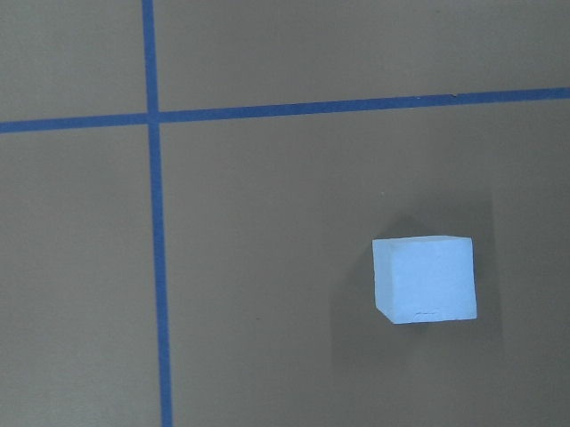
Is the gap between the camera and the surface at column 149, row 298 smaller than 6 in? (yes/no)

No.

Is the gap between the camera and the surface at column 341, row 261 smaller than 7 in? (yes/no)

No.

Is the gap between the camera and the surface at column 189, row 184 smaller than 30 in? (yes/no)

Yes.

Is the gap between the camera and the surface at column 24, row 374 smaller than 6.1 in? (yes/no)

No.

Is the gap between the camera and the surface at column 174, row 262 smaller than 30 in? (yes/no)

Yes.

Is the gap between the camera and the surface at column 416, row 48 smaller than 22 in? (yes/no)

Yes.

